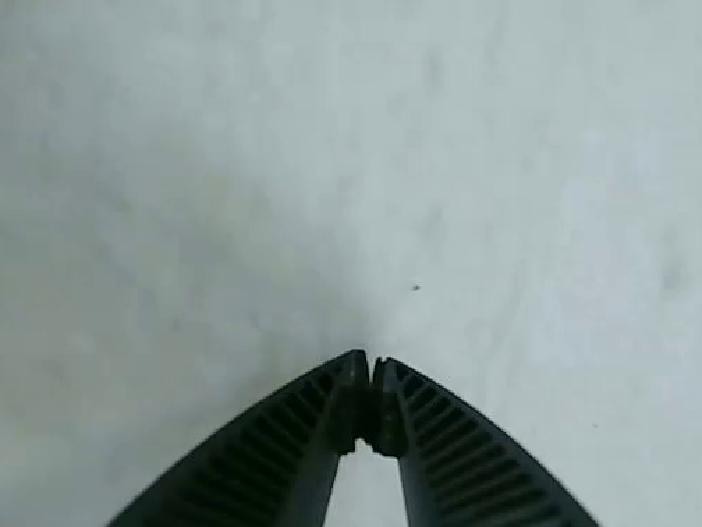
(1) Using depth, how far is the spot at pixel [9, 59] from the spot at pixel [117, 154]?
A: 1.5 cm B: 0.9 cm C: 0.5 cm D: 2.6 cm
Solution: D
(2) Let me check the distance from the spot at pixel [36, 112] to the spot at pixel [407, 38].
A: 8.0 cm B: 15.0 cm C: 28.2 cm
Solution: A
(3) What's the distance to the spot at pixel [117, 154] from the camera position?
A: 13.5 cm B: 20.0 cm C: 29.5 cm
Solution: A
